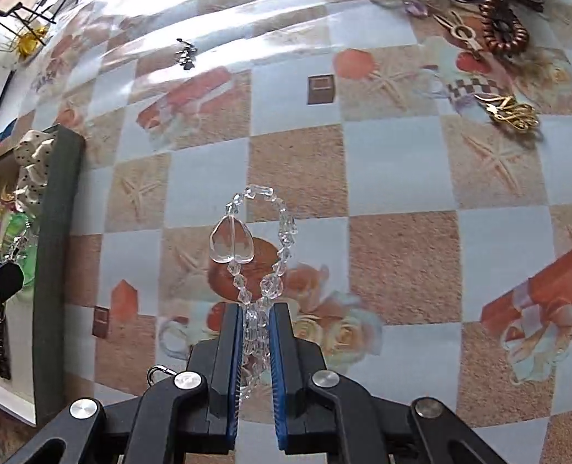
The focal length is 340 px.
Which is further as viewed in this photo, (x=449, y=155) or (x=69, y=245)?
(x=69, y=245)

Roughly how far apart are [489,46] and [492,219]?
0.428 ft

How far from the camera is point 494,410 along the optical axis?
0.488 ft

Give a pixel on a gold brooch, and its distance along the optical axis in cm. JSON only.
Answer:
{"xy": [510, 110], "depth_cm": 18.0}

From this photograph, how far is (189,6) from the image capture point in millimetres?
296

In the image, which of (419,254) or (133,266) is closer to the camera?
(419,254)

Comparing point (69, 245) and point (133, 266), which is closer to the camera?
point (133, 266)

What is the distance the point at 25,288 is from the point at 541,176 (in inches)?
18.05

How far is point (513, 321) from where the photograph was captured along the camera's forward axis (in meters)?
0.158

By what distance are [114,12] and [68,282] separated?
35.7 cm

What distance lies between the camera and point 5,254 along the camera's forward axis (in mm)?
289

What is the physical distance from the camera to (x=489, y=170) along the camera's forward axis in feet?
0.593

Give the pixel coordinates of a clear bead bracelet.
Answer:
(257, 234)

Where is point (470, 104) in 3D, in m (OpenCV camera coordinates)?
(0.126, -0.085, 0.192)

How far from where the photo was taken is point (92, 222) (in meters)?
0.266

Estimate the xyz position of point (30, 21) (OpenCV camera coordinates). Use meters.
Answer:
(-1.480, -1.270, 1.282)

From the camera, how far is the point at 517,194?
17.2 cm

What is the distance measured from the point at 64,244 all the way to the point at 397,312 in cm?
28.3

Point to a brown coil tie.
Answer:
(505,28)

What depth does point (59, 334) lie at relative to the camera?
0.245m
